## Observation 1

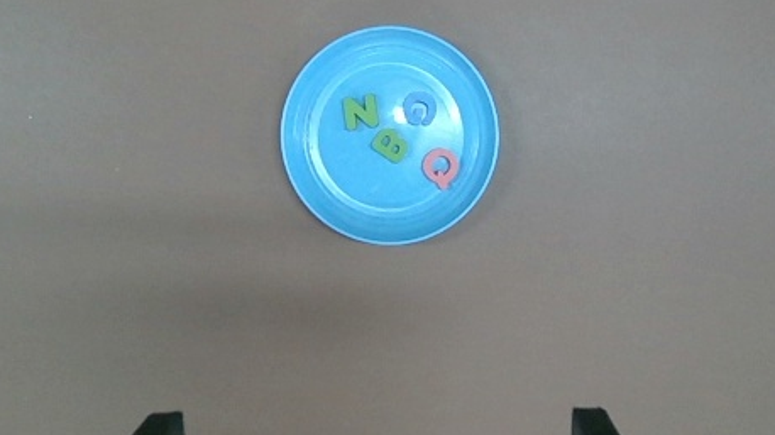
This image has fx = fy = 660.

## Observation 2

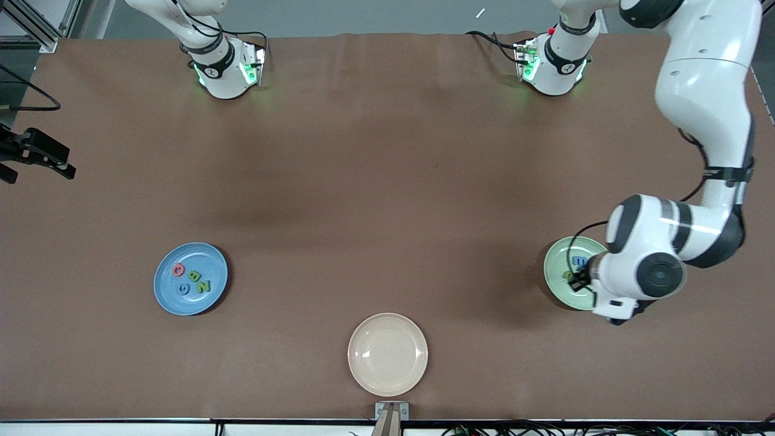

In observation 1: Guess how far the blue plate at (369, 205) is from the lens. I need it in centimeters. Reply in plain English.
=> Close to 61.5 cm.
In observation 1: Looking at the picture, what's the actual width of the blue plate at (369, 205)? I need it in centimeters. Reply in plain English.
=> The blue plate at (369, 205): about 20.1 cm.
